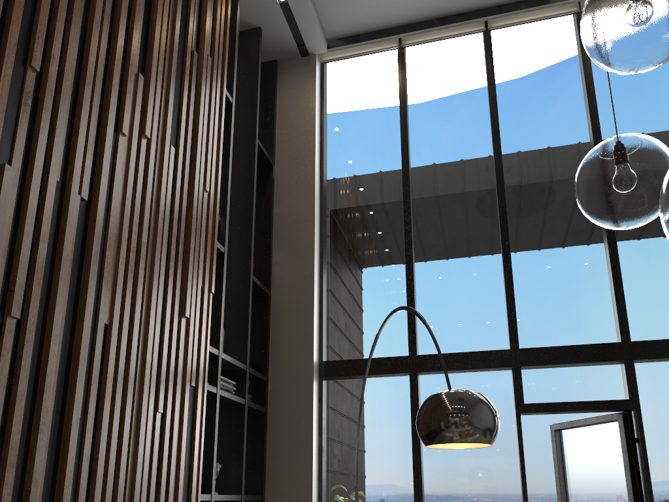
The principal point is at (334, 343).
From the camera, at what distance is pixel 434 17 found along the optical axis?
572 cm

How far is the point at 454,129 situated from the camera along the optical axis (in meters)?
5.59

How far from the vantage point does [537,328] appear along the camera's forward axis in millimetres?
4898

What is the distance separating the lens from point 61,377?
2.40 meters

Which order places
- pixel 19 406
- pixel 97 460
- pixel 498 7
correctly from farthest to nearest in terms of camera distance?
pixel 498 7 > pixel 97 460 > pixel 19 406

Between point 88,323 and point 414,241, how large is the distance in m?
3.52

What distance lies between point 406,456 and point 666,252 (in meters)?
2.77

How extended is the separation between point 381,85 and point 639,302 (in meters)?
3.32

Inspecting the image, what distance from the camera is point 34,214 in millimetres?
2275

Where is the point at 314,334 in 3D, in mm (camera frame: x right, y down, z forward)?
(-179, -88, 5141)

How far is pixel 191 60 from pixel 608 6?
3.19 metres

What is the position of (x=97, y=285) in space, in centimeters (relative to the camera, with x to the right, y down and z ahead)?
(-111, -27, 267)

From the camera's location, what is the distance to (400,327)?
5213 millimetres

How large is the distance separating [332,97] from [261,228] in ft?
5.73

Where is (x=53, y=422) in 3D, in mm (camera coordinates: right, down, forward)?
(-1149, 320, 2336)

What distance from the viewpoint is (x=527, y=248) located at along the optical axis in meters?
5.10

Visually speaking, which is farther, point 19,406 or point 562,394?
point 562,394

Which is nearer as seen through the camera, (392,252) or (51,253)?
(51,253)

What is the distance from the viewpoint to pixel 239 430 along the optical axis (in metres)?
4.55

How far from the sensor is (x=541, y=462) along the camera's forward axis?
20525 millimetres

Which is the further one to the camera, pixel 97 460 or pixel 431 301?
pixel 431 301

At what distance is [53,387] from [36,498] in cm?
44

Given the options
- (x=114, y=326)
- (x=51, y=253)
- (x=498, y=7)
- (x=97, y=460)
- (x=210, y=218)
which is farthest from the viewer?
(x=498, y=7)
